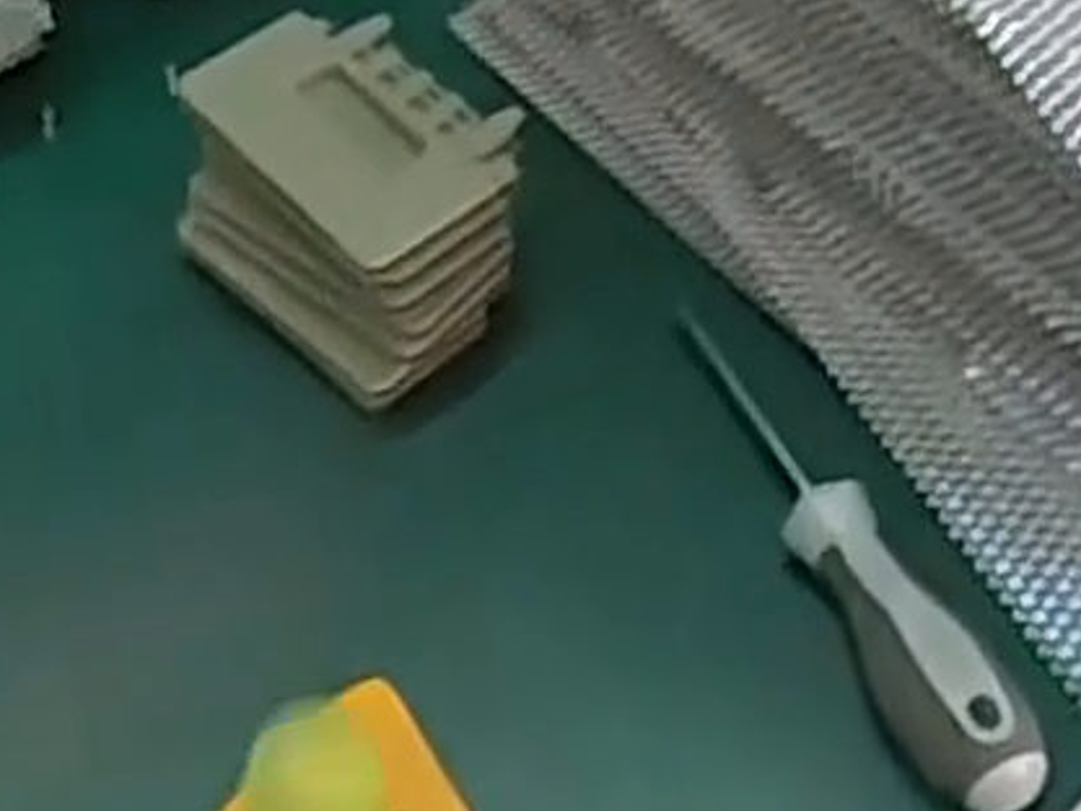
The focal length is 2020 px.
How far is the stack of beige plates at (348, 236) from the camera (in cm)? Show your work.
Edges: (373, 15), (373, 412)
Physical span ≈ 10.4 cm
Span in pixels = 412 - 15 = 397 px
Distance = focal length * physical span / span in pixels = 2020 * 10.4 / 397 = 52.9 cm
